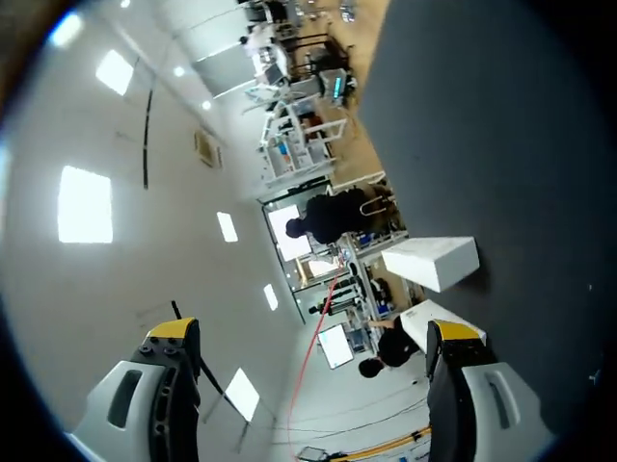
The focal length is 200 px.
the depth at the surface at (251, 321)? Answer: 10.8 ft
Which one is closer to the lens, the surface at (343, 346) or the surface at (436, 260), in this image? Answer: the surface at (436, 260)
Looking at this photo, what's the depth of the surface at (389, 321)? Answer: 5.9 ft
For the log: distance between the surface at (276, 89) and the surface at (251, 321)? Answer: 12.5 ft
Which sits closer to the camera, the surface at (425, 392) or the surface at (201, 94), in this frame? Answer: the surface at (425, 392)
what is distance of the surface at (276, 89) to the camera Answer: 7.6 ft
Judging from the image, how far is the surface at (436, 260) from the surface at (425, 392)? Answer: 9.4 ft
